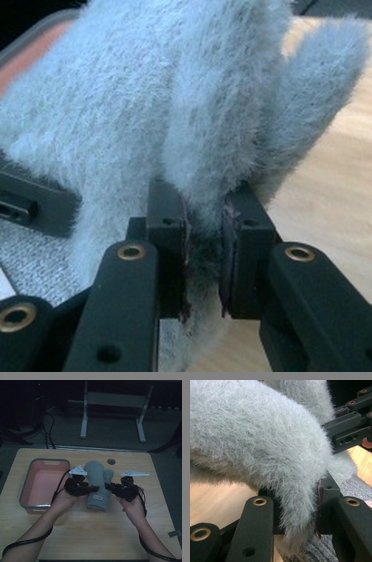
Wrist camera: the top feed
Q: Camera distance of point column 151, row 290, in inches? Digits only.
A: 2.3
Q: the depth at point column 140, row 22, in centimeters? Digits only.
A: 9.7
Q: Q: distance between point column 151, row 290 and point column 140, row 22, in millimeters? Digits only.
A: 77
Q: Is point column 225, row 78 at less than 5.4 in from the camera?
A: Yes.
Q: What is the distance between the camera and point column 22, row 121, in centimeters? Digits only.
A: 12.1
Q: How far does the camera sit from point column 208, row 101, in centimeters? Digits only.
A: 8.5
